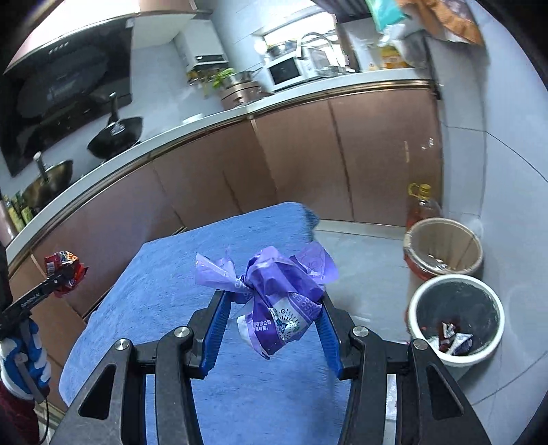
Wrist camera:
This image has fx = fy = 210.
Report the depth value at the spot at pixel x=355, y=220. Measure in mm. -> 1038 mm
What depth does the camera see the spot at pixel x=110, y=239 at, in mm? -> 582 mm
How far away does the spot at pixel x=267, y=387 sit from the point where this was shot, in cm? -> 19.4 cm
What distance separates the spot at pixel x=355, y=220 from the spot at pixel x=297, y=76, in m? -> 1.077 m
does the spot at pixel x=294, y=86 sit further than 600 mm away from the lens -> yes
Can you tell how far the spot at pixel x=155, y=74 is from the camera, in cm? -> 96.7 cm
